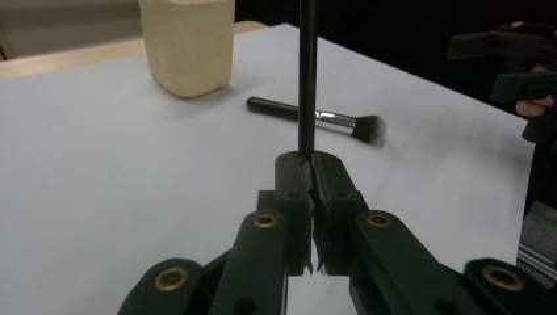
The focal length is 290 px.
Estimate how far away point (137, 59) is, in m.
0.394
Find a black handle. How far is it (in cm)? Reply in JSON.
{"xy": [260, 105], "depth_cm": 33.4}
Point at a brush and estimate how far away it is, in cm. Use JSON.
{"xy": [368, 126], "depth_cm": 31.8}
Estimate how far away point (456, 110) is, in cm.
43.2
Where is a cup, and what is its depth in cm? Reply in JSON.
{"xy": [187, 25], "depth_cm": 27.9}
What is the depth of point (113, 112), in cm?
30.1
